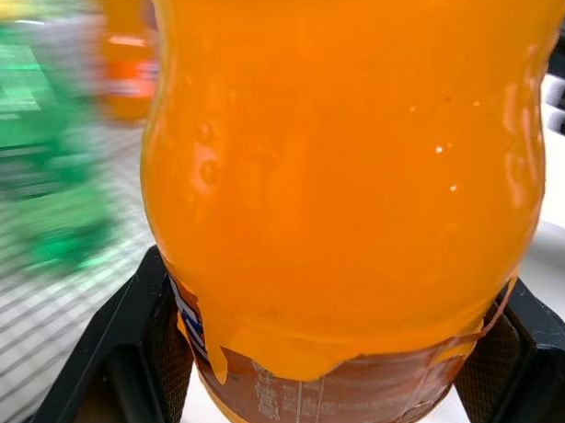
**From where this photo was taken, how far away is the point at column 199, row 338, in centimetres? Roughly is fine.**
6

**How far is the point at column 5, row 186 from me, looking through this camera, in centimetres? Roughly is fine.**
17

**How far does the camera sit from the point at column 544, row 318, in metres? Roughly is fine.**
0.06

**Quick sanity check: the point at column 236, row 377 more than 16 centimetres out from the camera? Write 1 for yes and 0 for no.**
0

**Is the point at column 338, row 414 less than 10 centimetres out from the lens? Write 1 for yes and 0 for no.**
1

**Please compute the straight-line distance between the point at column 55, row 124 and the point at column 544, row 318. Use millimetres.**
194

